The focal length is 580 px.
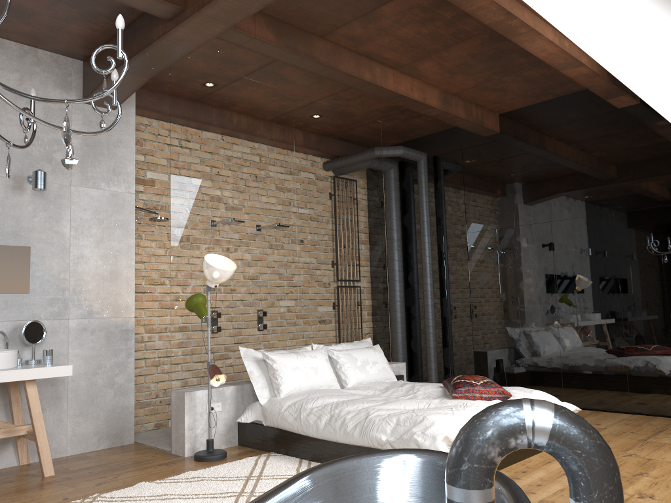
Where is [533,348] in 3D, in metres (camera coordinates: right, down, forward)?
(2.20, 1.07, 6.46)

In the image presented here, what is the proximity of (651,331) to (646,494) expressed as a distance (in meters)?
2.75

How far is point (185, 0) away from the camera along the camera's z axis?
3916 mm

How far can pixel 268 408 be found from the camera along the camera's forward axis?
4.64m

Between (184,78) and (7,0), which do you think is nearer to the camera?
(7,0)

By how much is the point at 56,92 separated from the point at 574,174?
16.8 ft

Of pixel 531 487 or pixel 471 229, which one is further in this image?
pixel 471 229

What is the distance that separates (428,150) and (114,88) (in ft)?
18.8

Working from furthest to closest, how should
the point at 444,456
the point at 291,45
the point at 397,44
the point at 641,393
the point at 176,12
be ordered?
the point at 641,393 > the point at 397,44 > the point at 291,45 > the point at 176,12 > the point at 444,456

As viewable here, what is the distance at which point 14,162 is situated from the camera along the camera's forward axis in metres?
4.64

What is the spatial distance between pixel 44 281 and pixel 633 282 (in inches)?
213

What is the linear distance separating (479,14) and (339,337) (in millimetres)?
3489

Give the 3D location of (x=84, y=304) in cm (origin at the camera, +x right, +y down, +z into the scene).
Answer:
(-213, 45, 492)

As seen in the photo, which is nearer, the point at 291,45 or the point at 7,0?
the point at 7,0

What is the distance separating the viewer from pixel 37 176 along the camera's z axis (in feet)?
14.9

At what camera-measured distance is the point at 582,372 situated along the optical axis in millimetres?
6074

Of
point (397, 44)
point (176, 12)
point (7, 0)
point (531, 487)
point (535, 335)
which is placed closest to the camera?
point (7, 0)

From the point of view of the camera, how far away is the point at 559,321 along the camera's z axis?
626cm

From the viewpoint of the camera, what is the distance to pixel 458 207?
23.8 ft

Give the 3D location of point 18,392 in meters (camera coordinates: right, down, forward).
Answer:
(-2.41, 1.08, 4.42)

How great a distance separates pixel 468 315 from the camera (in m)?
7.06

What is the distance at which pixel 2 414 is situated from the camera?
173 inches

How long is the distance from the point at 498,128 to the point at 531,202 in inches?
39.3
